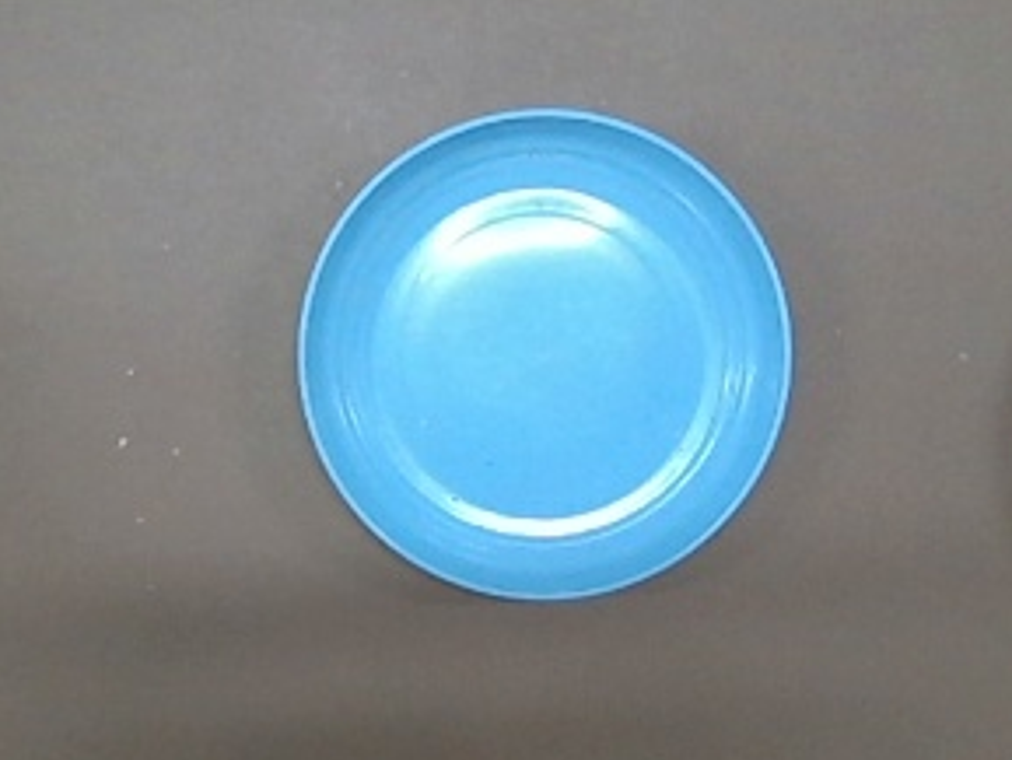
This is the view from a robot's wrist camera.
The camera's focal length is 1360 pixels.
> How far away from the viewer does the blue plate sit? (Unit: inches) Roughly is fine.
That's 22 inches.
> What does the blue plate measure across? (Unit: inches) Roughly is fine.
roughly 8 inches
